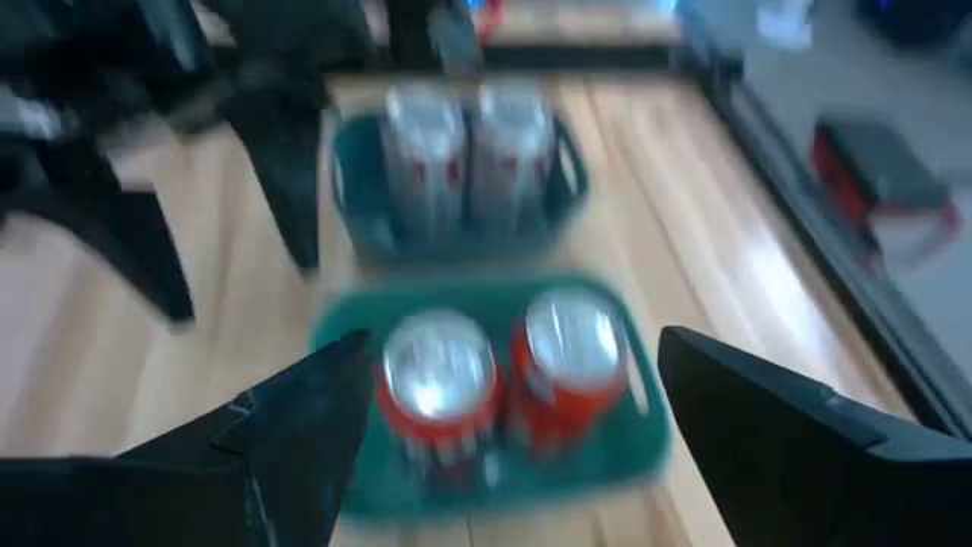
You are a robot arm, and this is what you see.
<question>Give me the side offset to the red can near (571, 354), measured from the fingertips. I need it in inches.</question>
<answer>right by 1.4</answer>
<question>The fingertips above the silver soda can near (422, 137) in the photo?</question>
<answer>no</answer>
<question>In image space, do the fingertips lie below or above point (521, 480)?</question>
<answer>above</answer>
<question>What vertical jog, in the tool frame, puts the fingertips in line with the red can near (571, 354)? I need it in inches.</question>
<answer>down by 2.9</answer>
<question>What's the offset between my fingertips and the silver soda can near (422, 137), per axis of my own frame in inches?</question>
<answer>left by 2.2, up by 0.9, forward by 10.9</answer>
